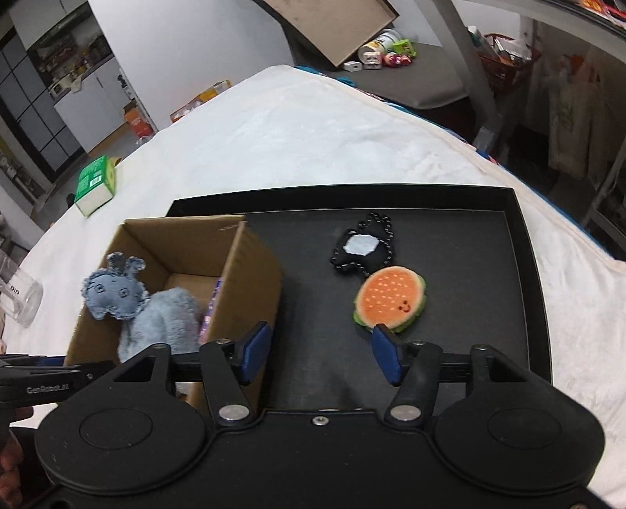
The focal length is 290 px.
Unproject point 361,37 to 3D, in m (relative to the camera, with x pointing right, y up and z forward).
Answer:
(0.114, 0.611, 0.632)

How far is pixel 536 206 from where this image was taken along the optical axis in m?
0.26

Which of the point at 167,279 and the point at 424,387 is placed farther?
the point at 167,279

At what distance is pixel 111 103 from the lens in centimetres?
180.4

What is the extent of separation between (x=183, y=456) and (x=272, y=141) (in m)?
0.46

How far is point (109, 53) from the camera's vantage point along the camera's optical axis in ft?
5.12

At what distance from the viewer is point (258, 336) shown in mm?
113

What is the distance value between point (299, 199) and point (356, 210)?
0.210 feet

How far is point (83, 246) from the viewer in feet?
1.48

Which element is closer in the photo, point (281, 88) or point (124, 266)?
point (124, 266)

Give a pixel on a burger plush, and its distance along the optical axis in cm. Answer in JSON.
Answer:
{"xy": [389, 300], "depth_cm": 22.1}

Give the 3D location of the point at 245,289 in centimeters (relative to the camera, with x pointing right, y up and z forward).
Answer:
(-5.3, -2.1, 20.0)

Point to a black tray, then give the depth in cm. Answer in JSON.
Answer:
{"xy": [520, 251], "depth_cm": 23.0}

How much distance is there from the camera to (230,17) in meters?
1.10

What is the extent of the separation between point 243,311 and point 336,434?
15.6cm

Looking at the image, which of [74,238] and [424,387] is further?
[74,238]

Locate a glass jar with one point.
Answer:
(20, 298)

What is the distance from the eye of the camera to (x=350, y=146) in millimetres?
377

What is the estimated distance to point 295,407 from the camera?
0.716 feet

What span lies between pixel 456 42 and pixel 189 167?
0.50m
